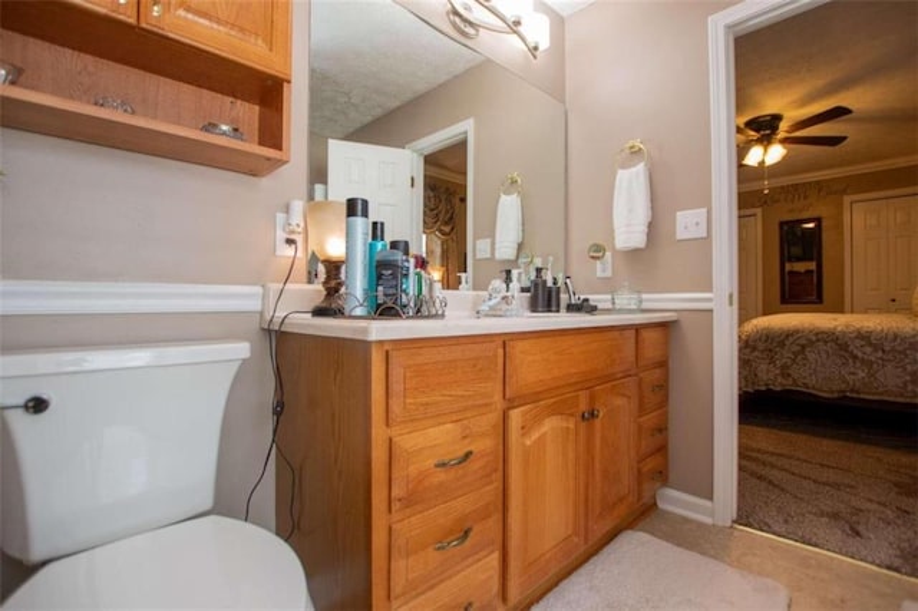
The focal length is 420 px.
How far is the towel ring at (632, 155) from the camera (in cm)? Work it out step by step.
Edge pixels: (617, 156), (648, 156)
Actual size ~ 14.3 cm
Size in the image = 648 - 617 = 31 px
Depth = focal length * actual size / size in the image = 420 * 14.3 / 31 = 193.7 cm
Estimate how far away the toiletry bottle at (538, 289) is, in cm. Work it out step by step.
Edge pixels: (538, 266), (538, 312)
Actual size ~ 20.8 cm
Size in the image = 312 - 266 = 46 px
Depth = focal length * actual size / size in the image = 420 * 20.8 / 46 = 189.9 cm
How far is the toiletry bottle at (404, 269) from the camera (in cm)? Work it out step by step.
Edge pixels: (398, 239), (406, 308)
Actual size ~ 18.3 cm
Size in the image = sqrt((406 - 398)**2 + (308 - 239)**2) = 69 px
Depth = focal length * actual size / size in the image = 420 * 18.3 / 69 = 111.4 cm
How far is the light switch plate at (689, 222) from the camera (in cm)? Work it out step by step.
Edge pixels: (691, 209), (691, 239)
Actual size ~ 13.1 cm
Size in the image = 239 - 209 = 30 px
Depth = focal length * actual size / size in the image = 420 * 13.1 / 30 = 183.4 cm
